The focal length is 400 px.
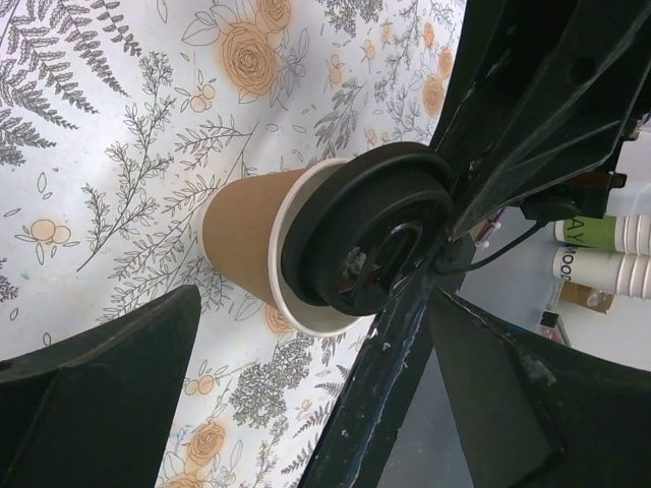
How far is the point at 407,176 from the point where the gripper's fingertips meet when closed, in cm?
5.9

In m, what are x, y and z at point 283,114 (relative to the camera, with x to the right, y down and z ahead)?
(-0.023, -0.091, 0.273)

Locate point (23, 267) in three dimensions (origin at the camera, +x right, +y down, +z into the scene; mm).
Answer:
(-136, 9, 183)

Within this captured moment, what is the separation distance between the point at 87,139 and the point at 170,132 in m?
0.043

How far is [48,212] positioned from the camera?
0.612 feet

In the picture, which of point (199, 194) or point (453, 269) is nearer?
point (199, 194)

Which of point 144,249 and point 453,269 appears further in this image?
point 453,269

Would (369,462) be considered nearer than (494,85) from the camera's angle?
No

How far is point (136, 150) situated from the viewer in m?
0.210

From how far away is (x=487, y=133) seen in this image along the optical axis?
18.5cm

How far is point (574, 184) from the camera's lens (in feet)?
1.179

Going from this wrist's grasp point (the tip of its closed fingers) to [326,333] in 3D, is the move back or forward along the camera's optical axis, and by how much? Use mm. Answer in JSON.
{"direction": "forward", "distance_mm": 47}

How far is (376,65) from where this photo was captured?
33.3cm

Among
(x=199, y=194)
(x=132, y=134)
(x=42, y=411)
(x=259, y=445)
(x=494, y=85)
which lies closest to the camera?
(x=42, y=411)

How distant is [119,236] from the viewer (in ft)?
0.689

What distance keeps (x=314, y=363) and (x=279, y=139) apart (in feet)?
0.594

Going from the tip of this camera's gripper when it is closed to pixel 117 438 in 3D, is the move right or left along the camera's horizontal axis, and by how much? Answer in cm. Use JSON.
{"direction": "left", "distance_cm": 4.4}

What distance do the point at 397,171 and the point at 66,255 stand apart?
16.2cm

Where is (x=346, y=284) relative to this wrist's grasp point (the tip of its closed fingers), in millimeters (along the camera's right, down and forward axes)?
(13, -3, 16)

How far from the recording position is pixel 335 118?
30.8 cm

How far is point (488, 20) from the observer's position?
0.152 metres

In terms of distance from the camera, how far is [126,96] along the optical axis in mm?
203

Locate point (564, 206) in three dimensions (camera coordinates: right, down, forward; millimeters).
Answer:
(232, -38, 372)

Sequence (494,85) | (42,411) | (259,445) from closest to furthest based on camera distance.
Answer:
(42,411) → (494,85) → (259,445)

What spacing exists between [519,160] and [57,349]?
0.560 ft

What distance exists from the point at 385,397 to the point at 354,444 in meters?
0.056

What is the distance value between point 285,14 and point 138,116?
0.125 meters
